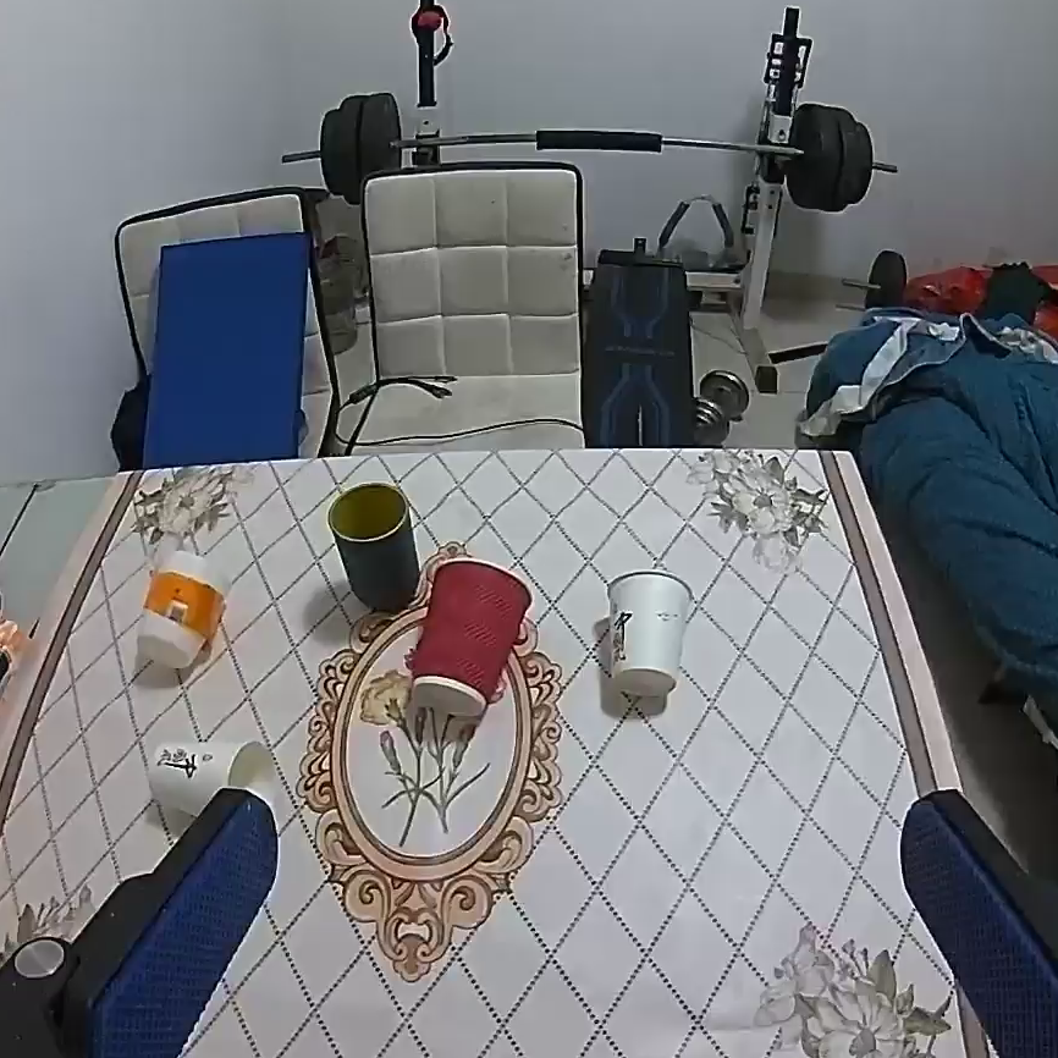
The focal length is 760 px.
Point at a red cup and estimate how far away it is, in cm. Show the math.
Position in the image: (474, 612)
Edge pixels: (444, 713), (489, 564)
Size in pixels = √((489 - 444)² + (713 - 564)²) = 156 px
Actual size ≈ 12.4 cm
Distance = focal length × actual size / size in pixels = 760 × 12.4 / 156 = 60.4 cm
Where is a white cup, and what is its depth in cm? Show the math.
Position in the image: (651, 606)
Edge pixels: (649, 698), (652, 571)
Size in pixels = √((652 - 649)² + (698 - 571)²) = 127 px
Actual size ≈ 10.3 cm
Distance = focal length × actual size / size in pixels = 760 × 10.3 / 127 = 61.6 cm
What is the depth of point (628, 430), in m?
1.77
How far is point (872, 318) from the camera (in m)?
1.81
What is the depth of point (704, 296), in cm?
240.7
